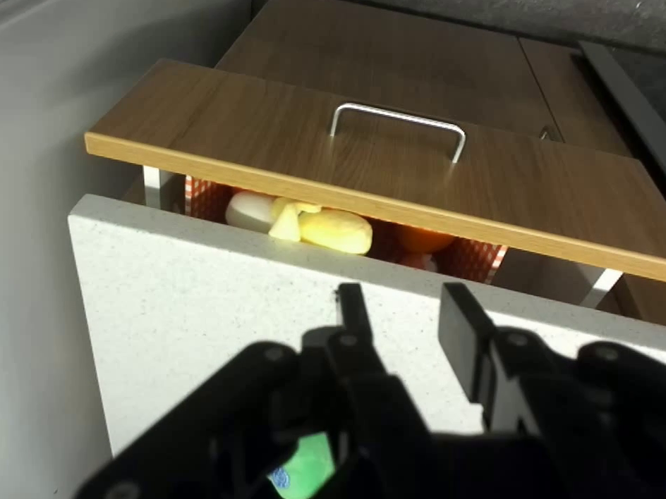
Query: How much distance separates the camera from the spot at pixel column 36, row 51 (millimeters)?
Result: Roughly 421 mm.
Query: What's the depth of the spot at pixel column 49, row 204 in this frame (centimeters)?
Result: Close to 48.6 cm.
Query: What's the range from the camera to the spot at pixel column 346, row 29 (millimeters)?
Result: I'd estimate 828 mm.
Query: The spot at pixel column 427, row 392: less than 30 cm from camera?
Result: no
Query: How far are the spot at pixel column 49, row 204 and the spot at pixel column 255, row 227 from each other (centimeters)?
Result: 22.5 cm or so.
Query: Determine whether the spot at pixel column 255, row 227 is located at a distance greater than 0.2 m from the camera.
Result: yes
